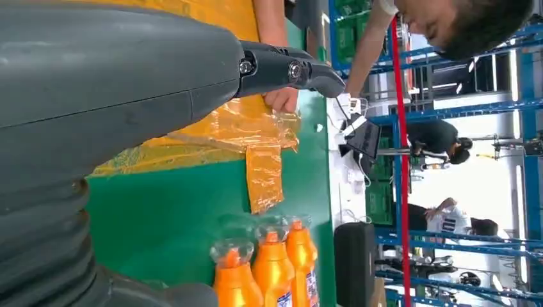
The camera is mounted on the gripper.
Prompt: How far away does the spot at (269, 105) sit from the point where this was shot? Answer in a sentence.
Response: The picture puts the spot at (269, 105) at a depth of 0.548m.

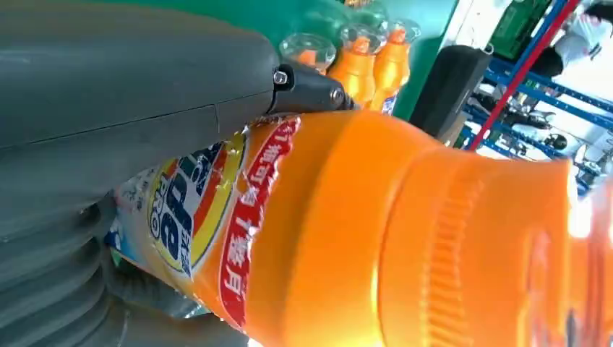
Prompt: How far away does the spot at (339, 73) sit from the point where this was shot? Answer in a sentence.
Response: The picture puts the spot at (339, 73) at a depth of 0.394m.

